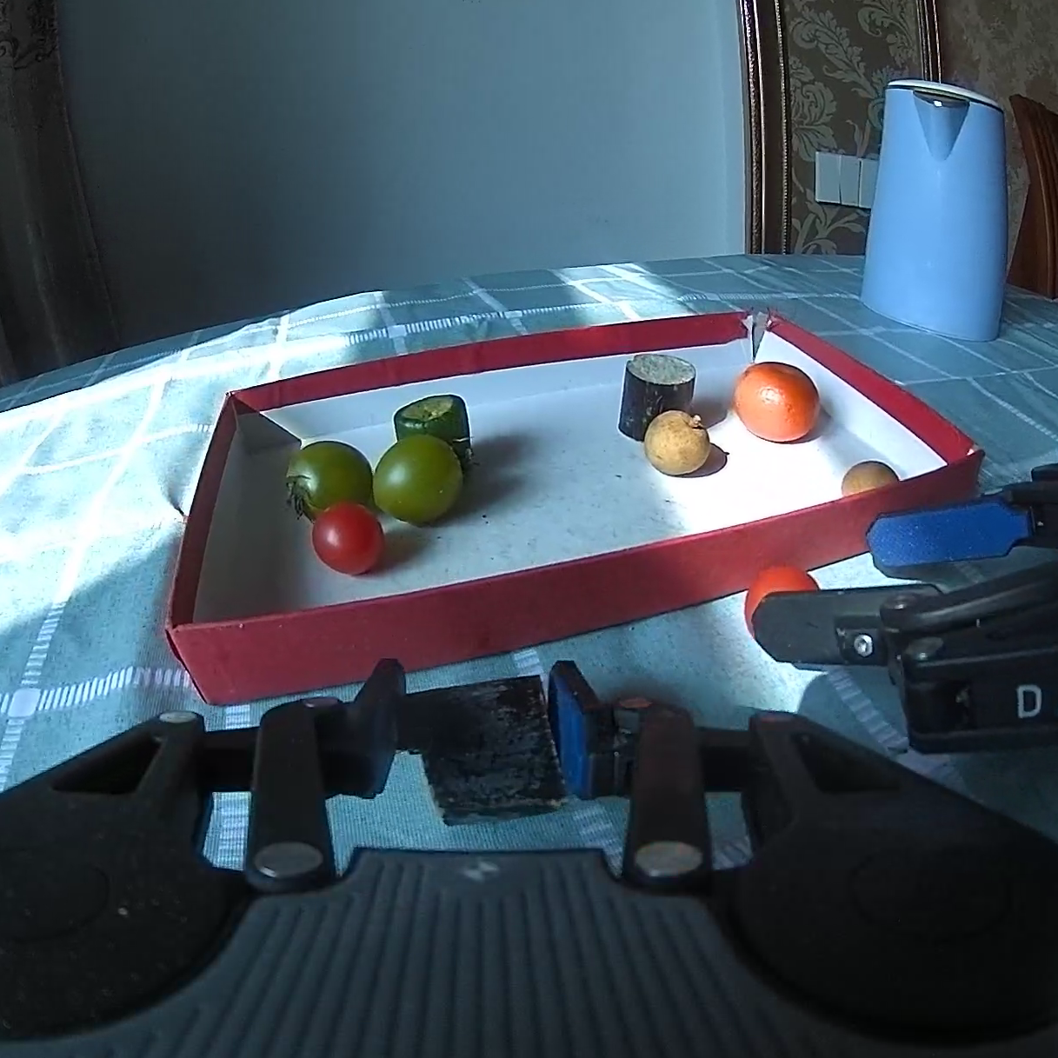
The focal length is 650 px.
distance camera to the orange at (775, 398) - 280 mm.
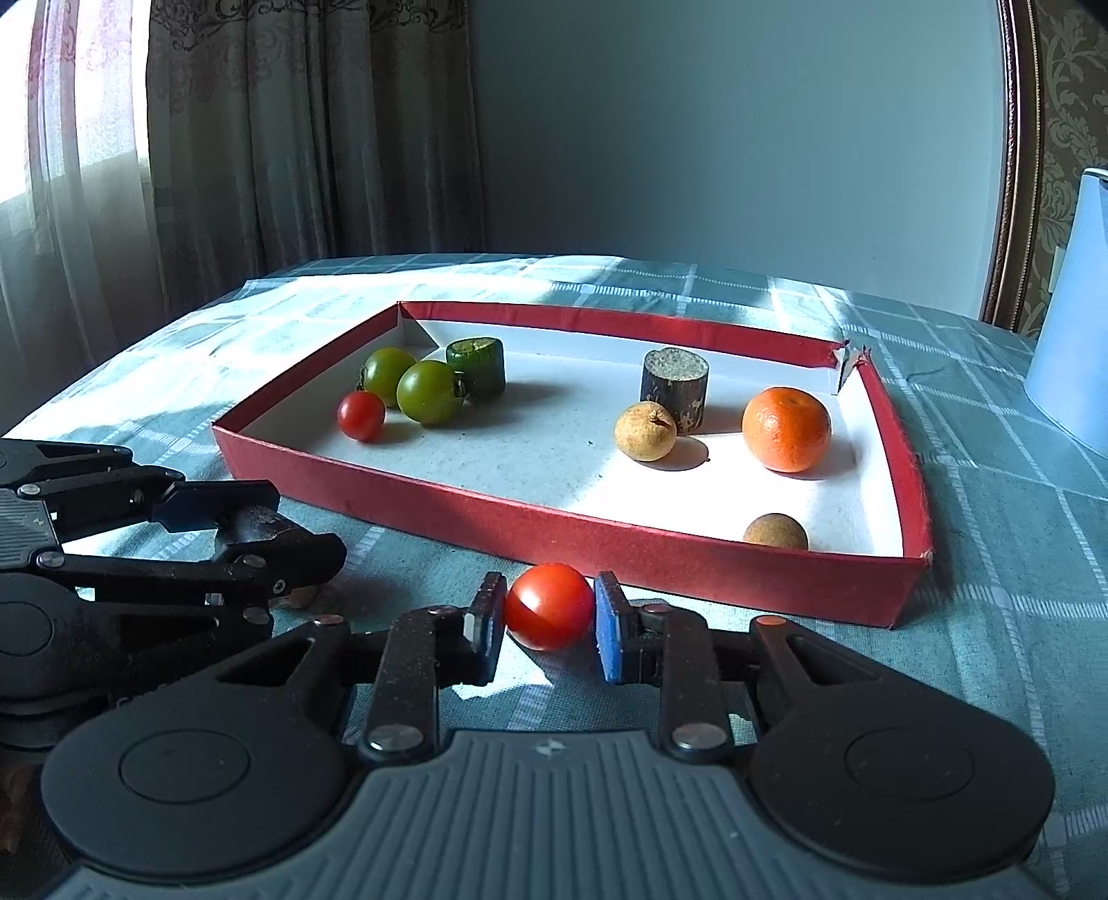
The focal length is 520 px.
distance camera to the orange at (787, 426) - 215 mm.
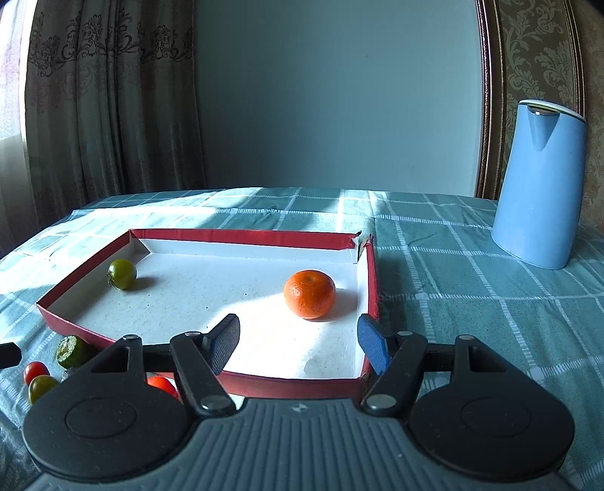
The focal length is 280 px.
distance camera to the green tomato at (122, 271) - 267 mm.
